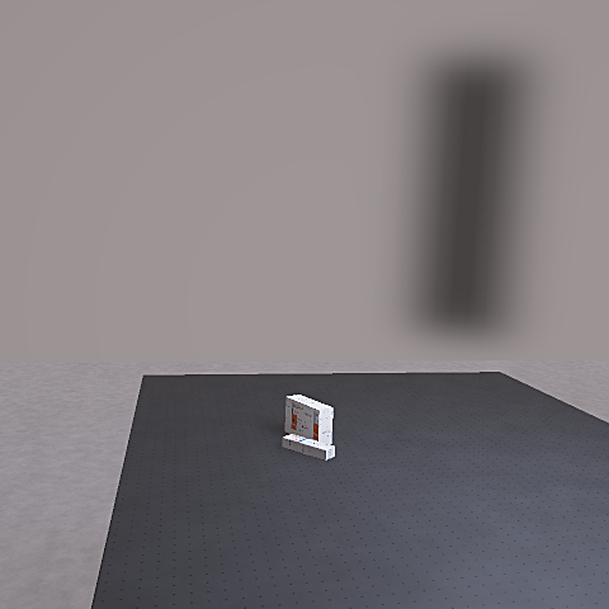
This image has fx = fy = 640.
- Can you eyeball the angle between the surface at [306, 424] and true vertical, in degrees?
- about 0°
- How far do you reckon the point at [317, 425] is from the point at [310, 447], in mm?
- about 45 mm
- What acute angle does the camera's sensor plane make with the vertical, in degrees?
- about 7°
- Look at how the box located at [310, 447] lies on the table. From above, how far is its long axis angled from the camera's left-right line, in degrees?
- about 38°
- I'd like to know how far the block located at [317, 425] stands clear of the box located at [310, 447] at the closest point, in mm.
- about 15 mm
